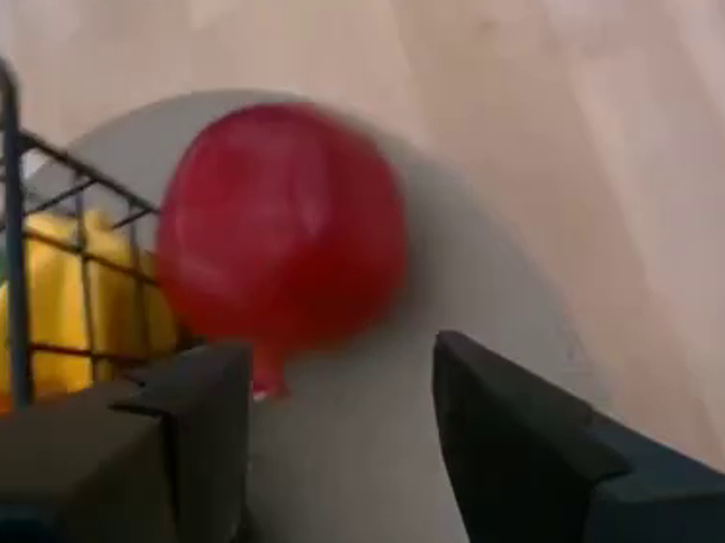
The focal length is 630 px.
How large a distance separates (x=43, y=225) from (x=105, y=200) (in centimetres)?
7.4

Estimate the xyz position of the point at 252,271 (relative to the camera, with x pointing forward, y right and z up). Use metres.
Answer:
(0.181, -0.033, 0.000)

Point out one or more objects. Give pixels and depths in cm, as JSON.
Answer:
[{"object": "red apple", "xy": [283, 248], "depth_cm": 17.9}]

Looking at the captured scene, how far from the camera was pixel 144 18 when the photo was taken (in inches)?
12.05

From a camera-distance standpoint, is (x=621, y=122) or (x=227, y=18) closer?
(x=621, y=122)

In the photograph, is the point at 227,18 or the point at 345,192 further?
the point at 227,18

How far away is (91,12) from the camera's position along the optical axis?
0.333 meters

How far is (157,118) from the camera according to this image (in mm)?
282

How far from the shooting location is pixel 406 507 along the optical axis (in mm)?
194

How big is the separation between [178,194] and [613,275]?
129 millimetres

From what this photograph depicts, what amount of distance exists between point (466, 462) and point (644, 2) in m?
0.160

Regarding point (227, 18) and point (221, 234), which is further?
point (227, 18)

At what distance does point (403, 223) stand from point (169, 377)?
0.139 metres

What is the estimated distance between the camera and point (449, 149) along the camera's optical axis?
21.1cm

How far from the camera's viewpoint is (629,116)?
0.189 meters

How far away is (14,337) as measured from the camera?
0.429 feet

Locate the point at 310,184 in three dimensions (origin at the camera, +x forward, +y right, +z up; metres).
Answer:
(0.181, -0.016, 0.025)

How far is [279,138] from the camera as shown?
0.187 meters
